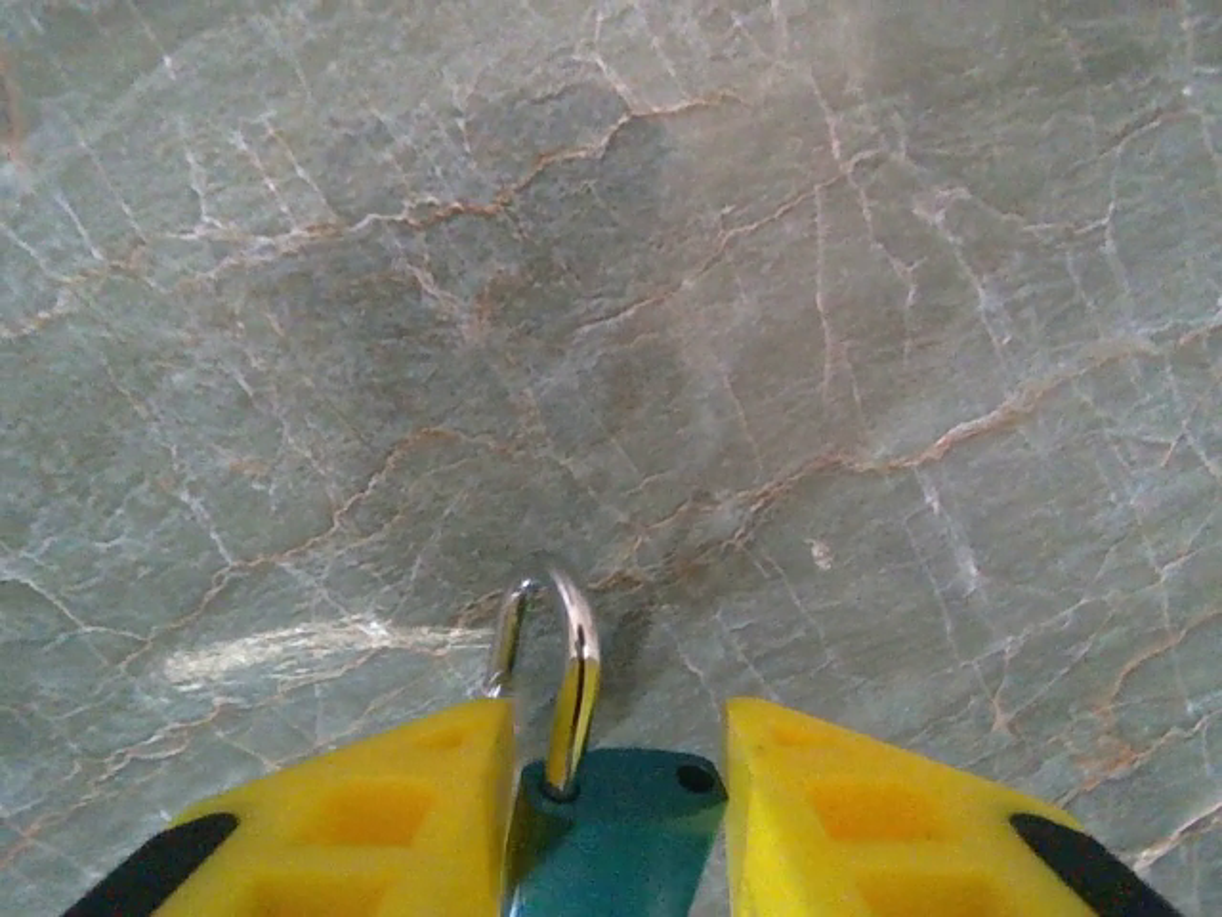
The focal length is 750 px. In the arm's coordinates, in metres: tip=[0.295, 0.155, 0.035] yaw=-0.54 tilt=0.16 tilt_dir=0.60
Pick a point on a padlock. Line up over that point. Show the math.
Padlock: pixel (611, 826)
Where the gripper would land: (612, 647)
Error right in the image ≈ -0.002 m
Error up in the image ≈ -0.007 m
Image right, in the arm's axes = (cos(yaw), sin(yaw)) = (cos(-0.54), sin(-0.54)) = (0.858, -0.514)
Image up, in the arm's axes = (-sin(yaw), cos(yaw)) = (0.514, 0.858)
Move = error right × image right + error up × image up = -0.002 × (0.858, -0.514) + (-0.007) × (0.514, 0.858) = (-0.005, -0.005) m
Target = tip + move = (0.295, 0.155) + (-0.005, -0.005) = (0.290, 0.150) m
Distance to move = √((-0.005)² + (-0.005)²) = 0.007 m
Lined up before the move (within 0.02 m)? 0.007 < 0.02, so yes
